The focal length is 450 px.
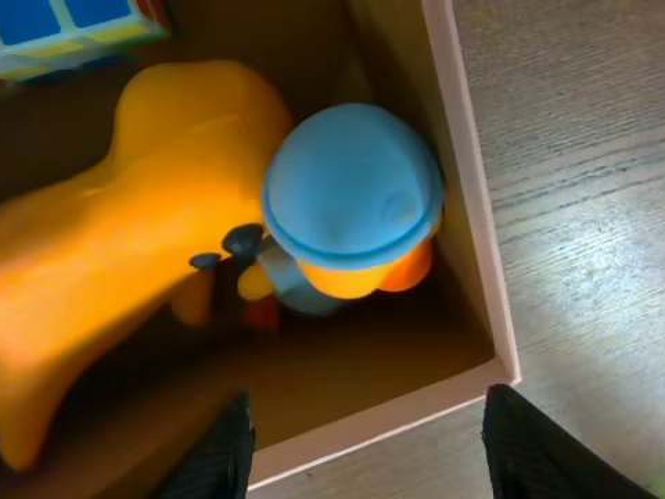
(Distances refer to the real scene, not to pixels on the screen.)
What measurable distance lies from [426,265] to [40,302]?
0.395ft

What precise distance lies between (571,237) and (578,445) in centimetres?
19.3

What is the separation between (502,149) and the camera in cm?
21.1

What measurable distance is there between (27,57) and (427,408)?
0.502ft

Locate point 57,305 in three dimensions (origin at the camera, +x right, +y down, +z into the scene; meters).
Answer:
(-0.085, 0.017, 0.147)

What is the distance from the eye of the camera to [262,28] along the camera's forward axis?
0.18 metres

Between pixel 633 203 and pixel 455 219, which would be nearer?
pixel 455 219

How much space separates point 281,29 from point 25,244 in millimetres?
121

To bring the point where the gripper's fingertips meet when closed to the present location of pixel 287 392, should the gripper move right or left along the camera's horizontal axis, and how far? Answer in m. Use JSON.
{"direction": "left", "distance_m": 0.023}

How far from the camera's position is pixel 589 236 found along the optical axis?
23.1cm

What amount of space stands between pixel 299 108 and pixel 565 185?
0.14 meters

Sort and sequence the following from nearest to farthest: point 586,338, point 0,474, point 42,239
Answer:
point 42,239, point 0,474, point 586,338

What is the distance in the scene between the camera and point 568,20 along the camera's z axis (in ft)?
0.64

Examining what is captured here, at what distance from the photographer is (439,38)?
0.10m

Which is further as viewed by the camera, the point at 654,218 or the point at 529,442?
the point at 654,218

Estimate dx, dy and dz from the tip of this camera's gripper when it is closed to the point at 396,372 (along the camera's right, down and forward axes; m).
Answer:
(0.014, 0.006, 0.052)

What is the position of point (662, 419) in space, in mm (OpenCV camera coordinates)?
(222, 114, 280)

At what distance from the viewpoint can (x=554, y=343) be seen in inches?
9.83

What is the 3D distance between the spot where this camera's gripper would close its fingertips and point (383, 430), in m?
0.04

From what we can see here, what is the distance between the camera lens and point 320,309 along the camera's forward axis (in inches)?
7.25

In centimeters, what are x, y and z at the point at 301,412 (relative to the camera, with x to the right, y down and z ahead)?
(-1.0, 5.2, 14.5)

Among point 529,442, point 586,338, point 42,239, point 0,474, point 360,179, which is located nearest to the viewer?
point 529,442

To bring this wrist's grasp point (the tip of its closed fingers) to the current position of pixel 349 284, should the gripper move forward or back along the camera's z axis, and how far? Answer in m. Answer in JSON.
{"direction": "forward", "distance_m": 0.039}

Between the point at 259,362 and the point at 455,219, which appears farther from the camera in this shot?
the point at 259,362

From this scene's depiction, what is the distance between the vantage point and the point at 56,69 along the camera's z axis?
0.537ft

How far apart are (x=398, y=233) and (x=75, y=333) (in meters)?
0.11

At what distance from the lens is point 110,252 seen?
0.466 feet
